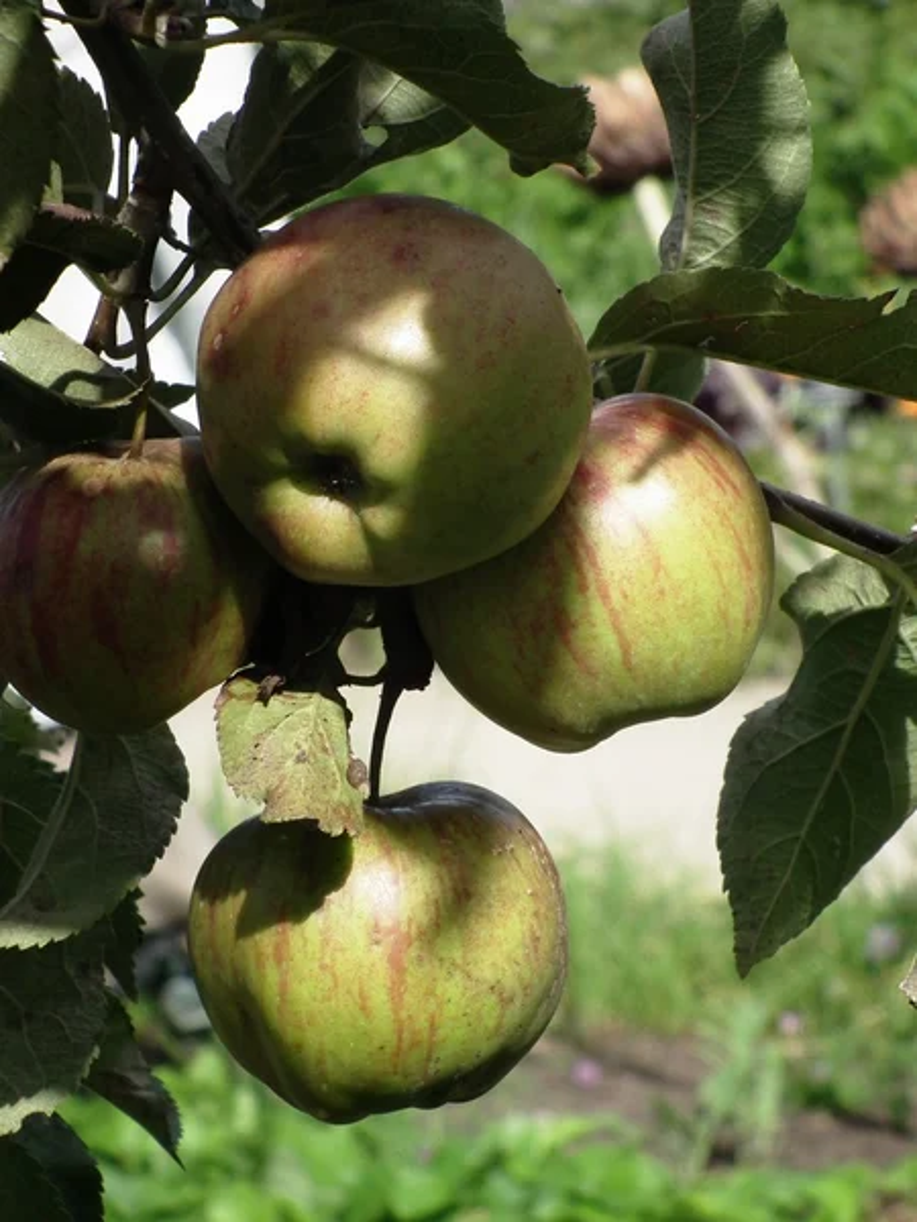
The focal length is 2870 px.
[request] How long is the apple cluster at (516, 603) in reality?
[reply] Around 0.175 metres.
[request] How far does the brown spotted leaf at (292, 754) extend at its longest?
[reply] Around 0.037 metres.
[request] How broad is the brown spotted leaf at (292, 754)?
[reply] Around 0.025 metres.
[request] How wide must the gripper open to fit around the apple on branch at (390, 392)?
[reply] Around 0.072 metres.
